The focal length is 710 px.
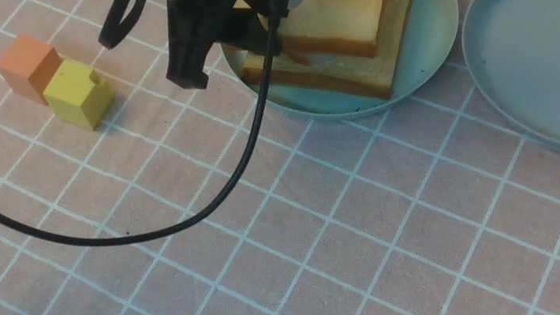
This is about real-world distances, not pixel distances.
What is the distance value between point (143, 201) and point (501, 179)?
0.848 ft

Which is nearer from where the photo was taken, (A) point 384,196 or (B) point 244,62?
(A) point 384,196

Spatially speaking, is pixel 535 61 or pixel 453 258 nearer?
pixel 453 258

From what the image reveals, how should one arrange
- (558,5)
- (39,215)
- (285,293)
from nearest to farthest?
(285,293), (39,215), (558,5)

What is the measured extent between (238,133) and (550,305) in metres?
0.252

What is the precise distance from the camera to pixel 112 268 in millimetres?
503

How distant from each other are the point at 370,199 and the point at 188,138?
149mm

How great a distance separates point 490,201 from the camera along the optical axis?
0.509 metres

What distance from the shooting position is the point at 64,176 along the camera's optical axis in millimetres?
547

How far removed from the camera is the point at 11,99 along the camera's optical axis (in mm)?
589

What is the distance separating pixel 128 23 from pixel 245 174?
0.159 meters

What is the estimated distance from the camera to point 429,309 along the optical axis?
1.546ft

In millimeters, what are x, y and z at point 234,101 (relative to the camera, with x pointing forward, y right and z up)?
(570, -36, 44)

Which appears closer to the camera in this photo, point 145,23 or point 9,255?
point 9,255

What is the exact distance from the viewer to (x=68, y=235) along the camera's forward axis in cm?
51.9

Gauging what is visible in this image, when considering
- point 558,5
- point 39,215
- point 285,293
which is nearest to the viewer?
point 285,293

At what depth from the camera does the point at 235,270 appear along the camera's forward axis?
19.53 inches

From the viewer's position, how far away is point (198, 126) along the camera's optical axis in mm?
560

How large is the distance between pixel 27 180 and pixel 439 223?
1.023 ft

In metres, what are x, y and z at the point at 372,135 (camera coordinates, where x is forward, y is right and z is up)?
(0.544, 0.069, 0.016)

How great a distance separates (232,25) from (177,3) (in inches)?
1.78

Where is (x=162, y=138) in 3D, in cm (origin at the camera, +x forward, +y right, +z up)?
(55.7, -9.2, 1.5)

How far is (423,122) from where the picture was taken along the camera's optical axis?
546 mm
